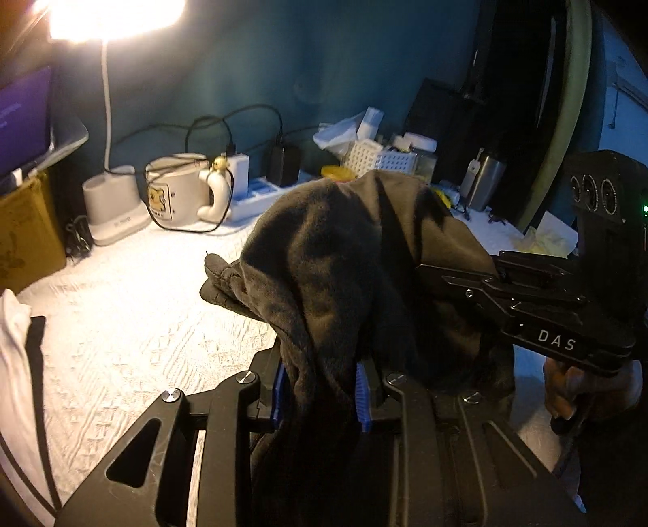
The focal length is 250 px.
i need the depth for pixel (394, 168)
Give it in centimetres. Leave out the unit.

38.1

closer to camera: the white textured bedspread @ (134, 332) or pixel (389, 125)?

white textured bedspread @ (134, 332)

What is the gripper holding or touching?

The gripper is touching a dark brown-grey piece of fabric.

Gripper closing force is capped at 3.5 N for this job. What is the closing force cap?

3.5 N

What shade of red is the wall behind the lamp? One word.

Blue

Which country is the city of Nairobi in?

Nairobi is in Kenya.

distance from camera to the dark brown-black small garment @ (344, 259) (centimetres)? Leave out the unit.

9.7

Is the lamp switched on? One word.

Yes

How far back is the mug @ (177, 188) relative to pixel (193, 290), as seen by the camera (centimetres)? Leave out the unit.

4.2

